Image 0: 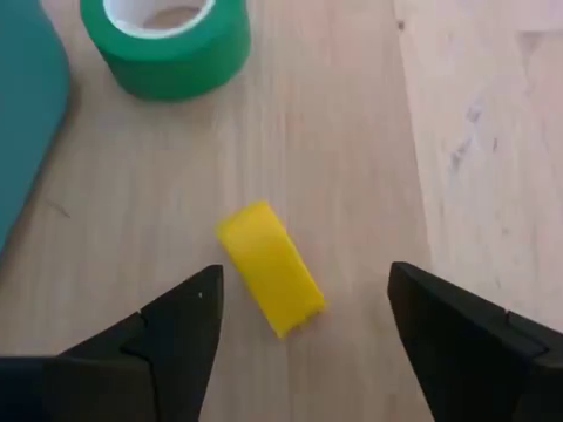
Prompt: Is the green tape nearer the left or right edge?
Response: left

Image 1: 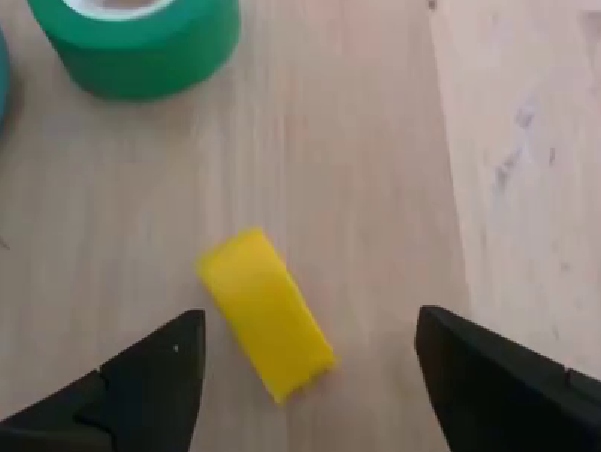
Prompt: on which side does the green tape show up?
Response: left

